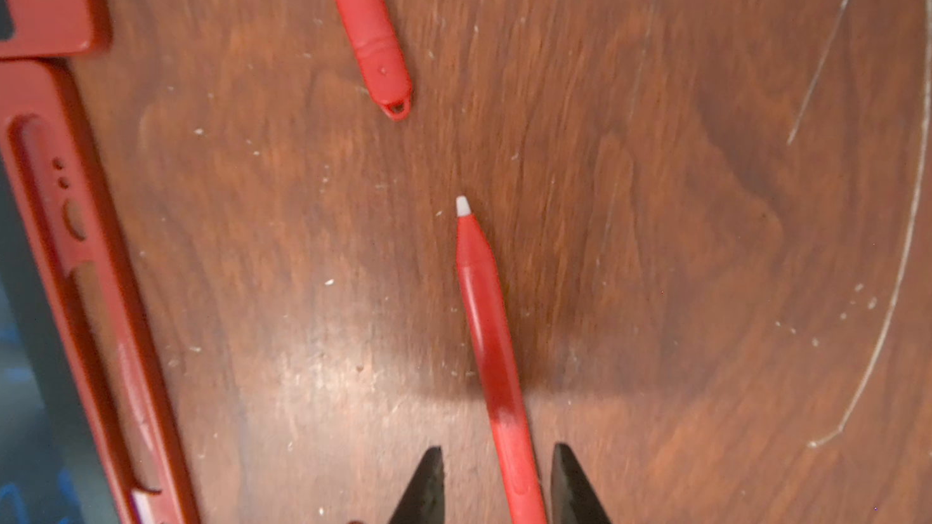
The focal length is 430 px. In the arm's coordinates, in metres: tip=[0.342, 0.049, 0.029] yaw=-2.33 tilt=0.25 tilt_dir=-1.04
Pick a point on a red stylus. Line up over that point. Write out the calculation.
Red stylus: at (473, 256)
Spot straight below the gripper: (503, 433)
Error right in the image ≈ -0.007 m
Error up in the image ≈ 0.044 m
Image right, in the arm's axes = (cos(yaw), sin(yaw)) = (cos(-2.33), sin(-2.33)) = (-0.688, -0.725)
Image up, in the arm's axes = (-sin(yaw), cos(yaw)) = (0.725, -0.688)
Move = error right · image right + error up · image up = -0.007 · (-0.688, -0.725) + 0.044 · (0.725, -0.688) = (0.037, -0.025) m
Target = tip + move = (0.342, 0.049) + (0.037, -0.025) = (0.379, 0.024) m
Distance to move = √(0.037² + (-0.025)²) = 0.045 m
Lined up before moving (within 0.02 m)? 0.045 ≥ 0.02, so no
